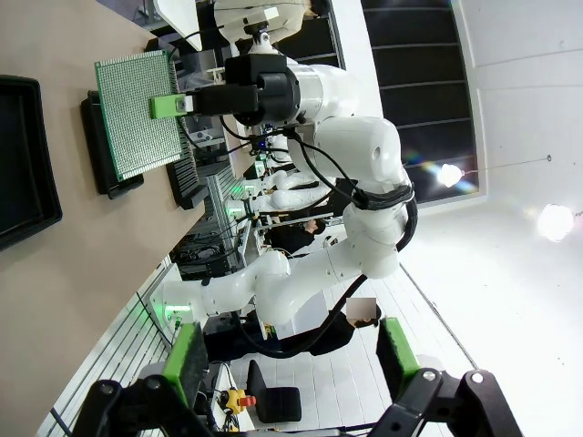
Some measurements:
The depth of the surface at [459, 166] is 5277 millimetres.
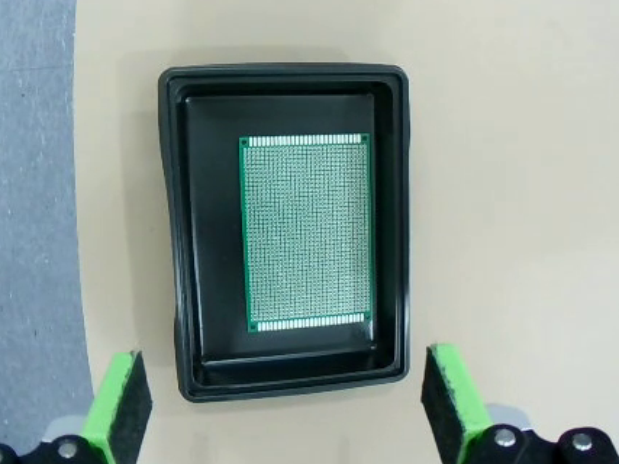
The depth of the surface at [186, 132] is 288 millimetres.
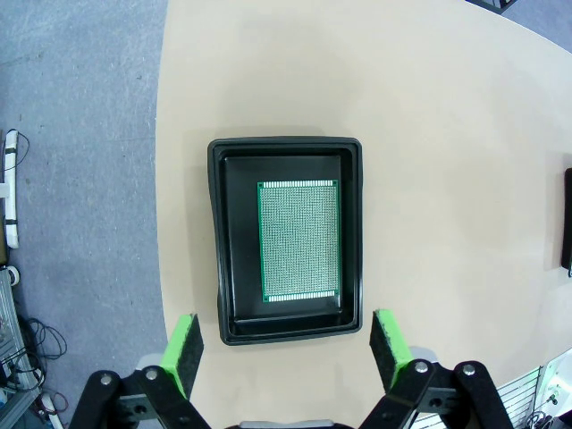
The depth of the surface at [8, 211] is 989 millimetres.
